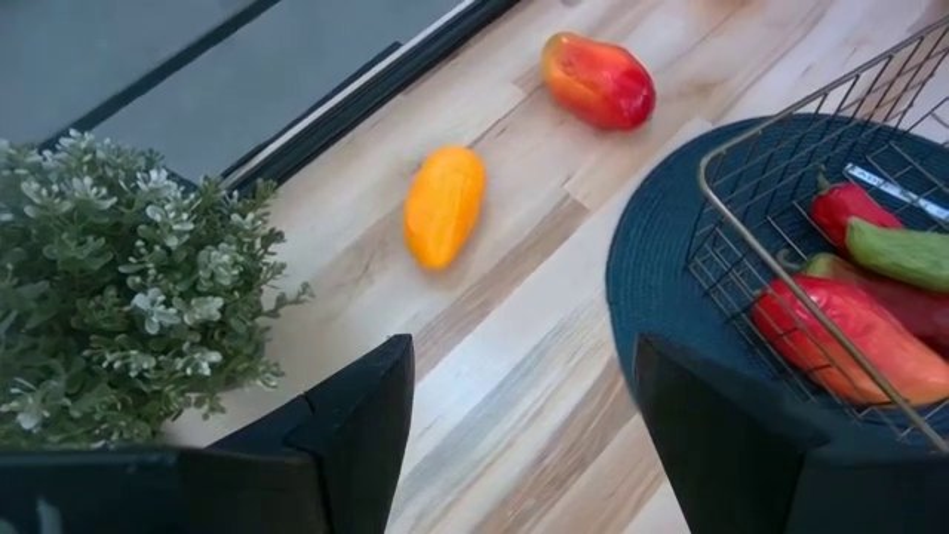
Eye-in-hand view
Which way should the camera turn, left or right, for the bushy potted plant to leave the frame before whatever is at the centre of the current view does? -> right
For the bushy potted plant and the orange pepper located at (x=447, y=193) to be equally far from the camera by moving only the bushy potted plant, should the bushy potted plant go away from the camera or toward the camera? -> away from the camera
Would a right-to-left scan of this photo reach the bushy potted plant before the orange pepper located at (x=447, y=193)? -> no
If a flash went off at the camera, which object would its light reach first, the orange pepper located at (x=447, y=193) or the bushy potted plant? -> the bushy potted plant
